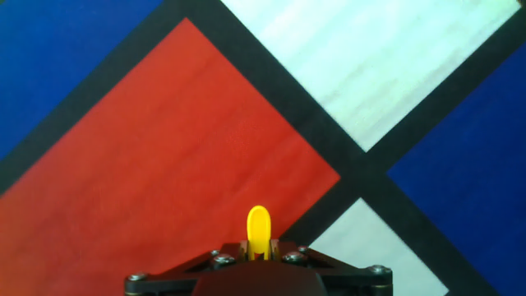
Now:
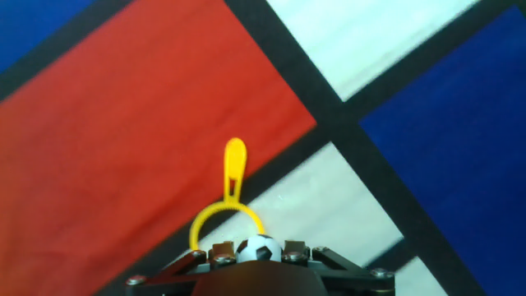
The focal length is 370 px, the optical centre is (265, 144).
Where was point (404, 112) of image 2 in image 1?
[434, 155]
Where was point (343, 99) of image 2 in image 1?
[366, 149]
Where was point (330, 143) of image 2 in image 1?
[360, 199]
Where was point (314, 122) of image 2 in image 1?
[338, 178]
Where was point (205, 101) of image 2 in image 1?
[217, 167]
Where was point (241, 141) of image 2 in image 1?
[262, 207]
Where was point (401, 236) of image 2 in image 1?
[446, 291]
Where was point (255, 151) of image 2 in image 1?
[279, 215]
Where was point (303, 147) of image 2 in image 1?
[329, 205]
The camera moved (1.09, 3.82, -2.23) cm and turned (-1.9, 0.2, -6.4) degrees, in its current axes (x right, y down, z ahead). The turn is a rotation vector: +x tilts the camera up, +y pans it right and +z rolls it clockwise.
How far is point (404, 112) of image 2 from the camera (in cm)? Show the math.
Match in image 1: (434, 155)
Lens distortion: small
Corrected for the turn = (434, 155) rotated by (1.9, -0.2, 6.4) degrees = (431, 161)
Parallax in y = 161 - 112 = 49 px
Pixels from centre = 161 - 144 = 17 px
Depth = (focal length · move down - pixels from centre · move ahead) / parallax = (370 · 3.82 - 17 · (-2.23)) / 49 = (1413.4 - (-37.91)) / 49 = 1451.31 / 49 = 29.6 cm
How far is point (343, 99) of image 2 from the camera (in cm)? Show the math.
Match in image 1: (366, 149)
Lens distortion: small
Corrected for the turn = (366, 149) rotated by (1.9, -0.2, 6.4) degrees = (364, 148)
Parallax in y = 148 - 99 = 49 px
Pixels from centre = 148 - 144 = 4 px
Depth = (focal length · move down - pixels from centre · move ahead) / parallax = (370 · 3.82 - 4 · (-2.23)) / 49 = (1413.4 - (-8.92)) / 49 = 1422.32 / 49 = 29.0 cm
